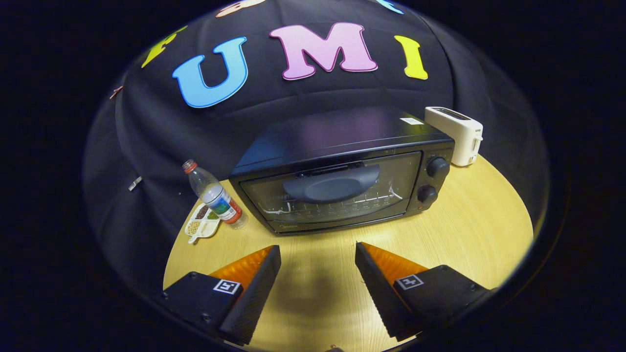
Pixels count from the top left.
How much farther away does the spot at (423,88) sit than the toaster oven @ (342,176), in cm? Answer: Depth difference is 33.3 cm.
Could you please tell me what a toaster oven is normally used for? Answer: It is normally used for toasting, baking or reheating food.
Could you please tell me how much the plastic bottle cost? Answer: Sorry, the photo can't show that.
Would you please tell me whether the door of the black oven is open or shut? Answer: It is shut.
